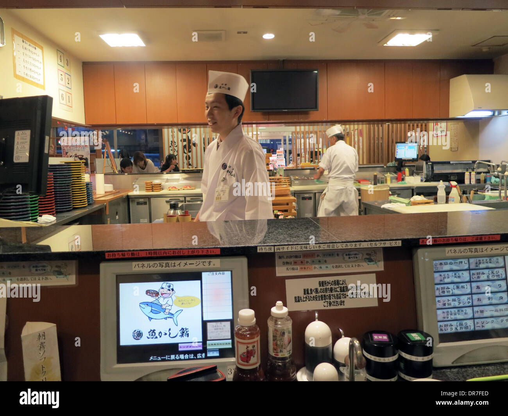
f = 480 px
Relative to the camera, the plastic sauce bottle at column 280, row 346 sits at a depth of 1.24m.
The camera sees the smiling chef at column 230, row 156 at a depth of 2.71m.
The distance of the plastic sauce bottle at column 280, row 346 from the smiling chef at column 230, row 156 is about 1.62m.
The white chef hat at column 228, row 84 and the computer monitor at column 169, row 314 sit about 1.75m from each other.
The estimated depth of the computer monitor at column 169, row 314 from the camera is 1.30m.
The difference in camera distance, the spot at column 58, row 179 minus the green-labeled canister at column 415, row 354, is 2.31m.
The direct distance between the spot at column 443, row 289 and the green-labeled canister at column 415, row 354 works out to 0.23m.
